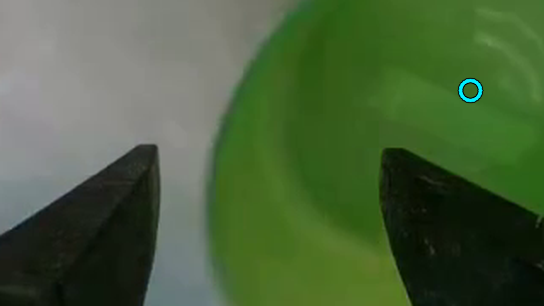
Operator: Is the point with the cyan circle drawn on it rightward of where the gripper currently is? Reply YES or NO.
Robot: YES
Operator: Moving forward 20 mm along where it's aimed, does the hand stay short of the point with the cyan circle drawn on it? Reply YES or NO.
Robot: YES
